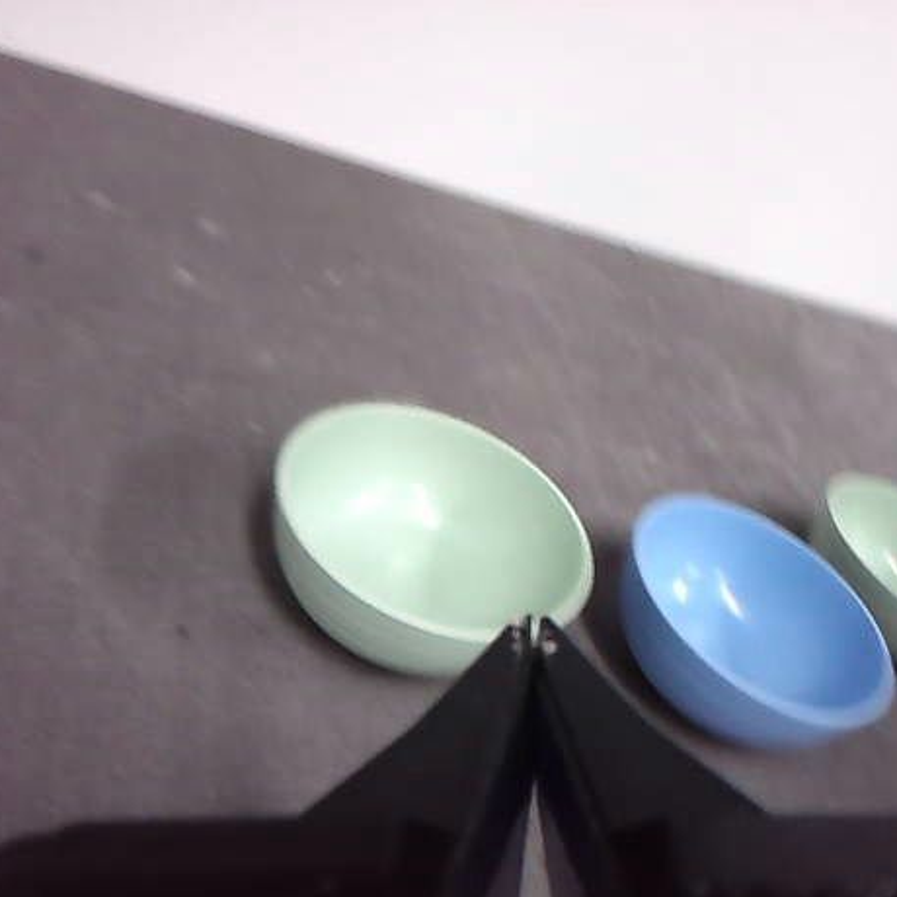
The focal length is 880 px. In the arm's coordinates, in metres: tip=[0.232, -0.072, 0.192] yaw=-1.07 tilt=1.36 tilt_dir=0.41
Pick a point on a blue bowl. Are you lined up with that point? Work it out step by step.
Blue bowl: at (747, 632)
Spot straight below the gripper: below the picture
Offset right in the picture ≈ 0.198 m
Offset up in the picture ≈ 0.244 m
Picture right, in the arm's axes = (cos(yaw), sin(yaw)) = (cos(-1.07), sin(-1.07)) = (0.480, -0.877)
Picture up, in the arm's axes = (-sin(yaw), cos(yaw)) = (0.877, 0.480)
Move = offset right × picture right + offset up × picture up = 0.198 × (0.480, -0.877) + 0.244 × (0.877, 0.480) = (0.309, -0.057) m
Target = tip + move = (0.232, -0.072) + (0.309, -0.057) = (0.541, -0.129) m
Distance to move = √(0.309² + (-0.057)²) = 0.314 m
Lined up (within 0.02 m)? 0.314 ≥ 0.02, so no
